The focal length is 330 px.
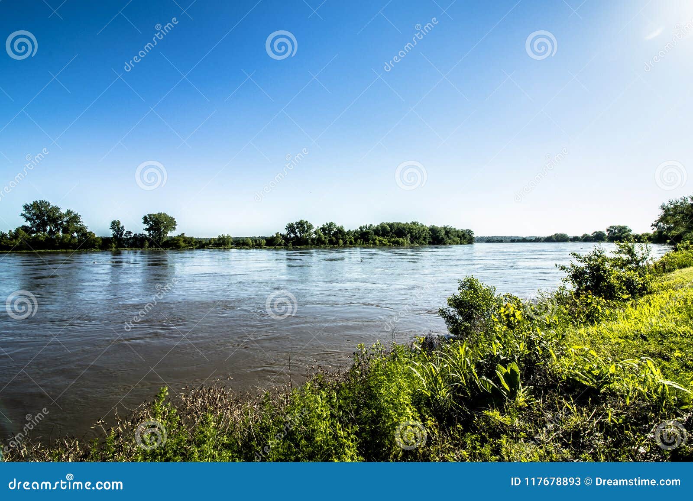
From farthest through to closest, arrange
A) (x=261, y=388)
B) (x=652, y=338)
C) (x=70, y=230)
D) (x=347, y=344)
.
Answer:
(x=70, y=230), (x=347, y=344), (x=261, y=388), (x=652, y=338)

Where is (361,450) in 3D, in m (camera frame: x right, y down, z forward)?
(0.18, 2.39, 4.00)

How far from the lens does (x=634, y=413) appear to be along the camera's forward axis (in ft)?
12.6

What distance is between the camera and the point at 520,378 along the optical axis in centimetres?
479

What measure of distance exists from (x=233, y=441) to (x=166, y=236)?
264 feet

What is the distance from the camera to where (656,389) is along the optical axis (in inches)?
157

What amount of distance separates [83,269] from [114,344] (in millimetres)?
34031

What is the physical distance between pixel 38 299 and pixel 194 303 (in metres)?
9.36

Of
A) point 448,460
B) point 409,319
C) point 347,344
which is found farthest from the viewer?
point 409,319

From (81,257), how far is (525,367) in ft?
240

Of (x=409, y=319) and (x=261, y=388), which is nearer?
(x=261, y=388)

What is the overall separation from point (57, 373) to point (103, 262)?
4802 centimetres

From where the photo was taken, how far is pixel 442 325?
12625 mm

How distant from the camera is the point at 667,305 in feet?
25.9

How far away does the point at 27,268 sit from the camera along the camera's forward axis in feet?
124

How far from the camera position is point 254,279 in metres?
28.0

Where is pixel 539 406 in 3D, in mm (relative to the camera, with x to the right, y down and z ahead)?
(2457, 1991, 4250)

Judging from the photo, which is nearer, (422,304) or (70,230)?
(422,304)

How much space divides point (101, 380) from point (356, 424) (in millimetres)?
7282

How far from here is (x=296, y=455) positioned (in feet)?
11.9

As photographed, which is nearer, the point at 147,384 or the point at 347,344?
the point at 147,384

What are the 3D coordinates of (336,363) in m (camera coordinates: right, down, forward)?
(-0.27, 3.03, 8.91)
